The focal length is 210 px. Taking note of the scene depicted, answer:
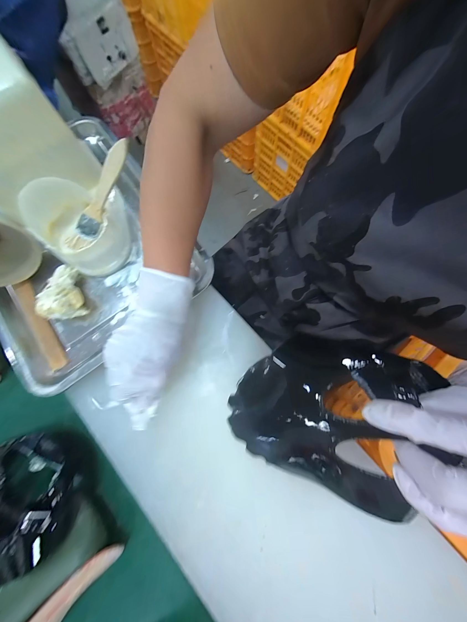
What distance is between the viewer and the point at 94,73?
76.3cm

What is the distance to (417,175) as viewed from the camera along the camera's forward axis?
0.146 metres

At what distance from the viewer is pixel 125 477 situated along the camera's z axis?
25.9 cm

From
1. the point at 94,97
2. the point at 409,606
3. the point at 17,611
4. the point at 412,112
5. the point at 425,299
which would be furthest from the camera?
the point at 94,97

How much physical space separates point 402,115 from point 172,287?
220 millimetres

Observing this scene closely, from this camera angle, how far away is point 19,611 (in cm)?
22.5

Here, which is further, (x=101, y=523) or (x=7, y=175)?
(x=101, y=523)

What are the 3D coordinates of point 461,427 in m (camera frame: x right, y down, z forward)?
(0.135, 0.069, 0.126)

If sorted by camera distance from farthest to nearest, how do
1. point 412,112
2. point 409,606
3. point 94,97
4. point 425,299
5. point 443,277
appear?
1. point 94,97
2. point 409,606
3. point 425,299
4. point 443,277
5. point 412,112

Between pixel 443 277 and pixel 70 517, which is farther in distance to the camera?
pixel 70 517

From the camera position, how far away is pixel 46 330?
0.994 ft

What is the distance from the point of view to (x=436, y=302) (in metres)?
0.193

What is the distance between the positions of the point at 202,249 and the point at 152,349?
0.514ft

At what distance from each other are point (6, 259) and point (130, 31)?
1.029 m

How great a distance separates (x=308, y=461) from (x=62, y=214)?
1.388 ft

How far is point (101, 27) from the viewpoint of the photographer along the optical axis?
0.688 meters

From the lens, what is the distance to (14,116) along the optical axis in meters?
0.209

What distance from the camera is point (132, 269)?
0.317 metres

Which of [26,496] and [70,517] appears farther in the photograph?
[26,496]

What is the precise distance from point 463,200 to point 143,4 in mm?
1833

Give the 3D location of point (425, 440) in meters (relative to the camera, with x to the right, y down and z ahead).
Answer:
(0.121, 0.082, 0.134)

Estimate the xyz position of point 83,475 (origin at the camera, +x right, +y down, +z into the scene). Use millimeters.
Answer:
(-214, 234, 302)

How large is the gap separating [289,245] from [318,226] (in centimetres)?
12.4
